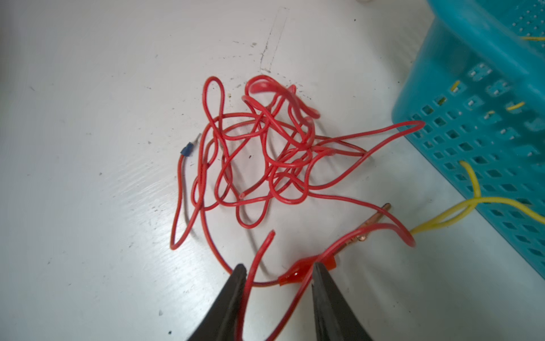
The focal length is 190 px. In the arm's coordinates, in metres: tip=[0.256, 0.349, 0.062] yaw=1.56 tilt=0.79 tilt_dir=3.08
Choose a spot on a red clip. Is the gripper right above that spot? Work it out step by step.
Red clip: at (297, 273)
Going straight down, the gripper lands at: (273, 259)
Error right in the picture: about 0.017 m
Error up in the picture: about -0.008 m
Picture right, in the arm's axes = (cos(yaw), sin(yaw)) = (cos(1.56), sin(1.56)) = (0.011, 1.000)
Picture up, in the arm's axes = (-sin(yaw), cos(yaw)) = (-1.000, 0.011)
Move = error right * picture right + error up * picture up = 0.017 * (0.011, 1.000) + (-0.008) * (-1.000, 0.011) = (0.008, 0.017) m
Goal = tip + move = (0.256, 0.349) + (0.008, 0.017) = (0.264, 0.366) m
Length of the move = sqrt(0.008^2 + 0.017^2) = 0.019 m
Lined up (within 0.02 m)? 0.019 < 0.02, so yes
